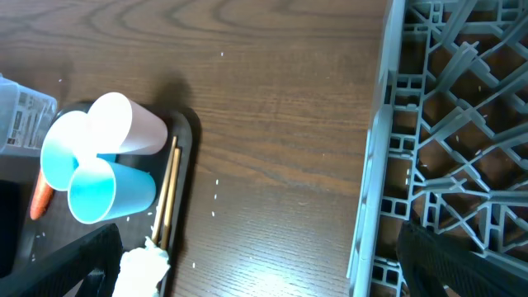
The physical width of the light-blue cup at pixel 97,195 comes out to 7.0 cm.
